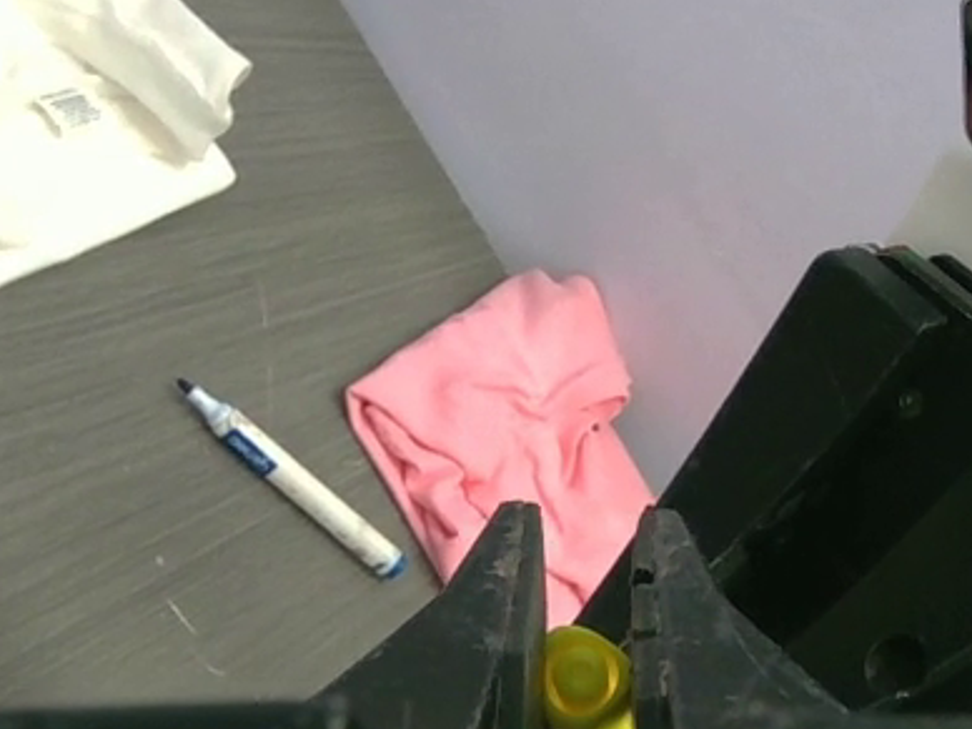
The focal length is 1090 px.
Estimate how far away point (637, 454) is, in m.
0.803
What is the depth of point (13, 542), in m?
0.399
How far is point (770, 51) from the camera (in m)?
0.699
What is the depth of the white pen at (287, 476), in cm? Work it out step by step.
Real size ≈ 13.8 cm
Endpoints: (176, 382), (399, 572)
Size in pixels = √((399 - 176)² + (572 - 382)²) = 293 px
Depth = focal length × real size / size in pixels = 1090 × 13.8 / 293 = 51.3 cm
